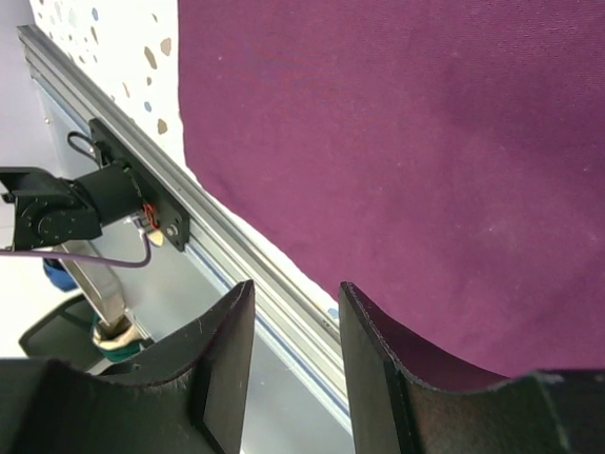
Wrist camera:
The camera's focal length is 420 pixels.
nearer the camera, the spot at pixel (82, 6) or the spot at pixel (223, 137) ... the spot at pixel (223, 137)
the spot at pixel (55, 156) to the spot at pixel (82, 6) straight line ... 406 millimeters
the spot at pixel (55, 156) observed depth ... 739 millimeters
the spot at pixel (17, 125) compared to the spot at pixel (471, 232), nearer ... the spot at pixel (471, 232)
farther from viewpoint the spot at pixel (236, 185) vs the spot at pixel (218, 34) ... the spot at pixel (236, 185)
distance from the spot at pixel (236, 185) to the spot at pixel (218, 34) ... 117 millimeters
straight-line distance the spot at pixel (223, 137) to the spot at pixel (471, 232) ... 207 millimeters
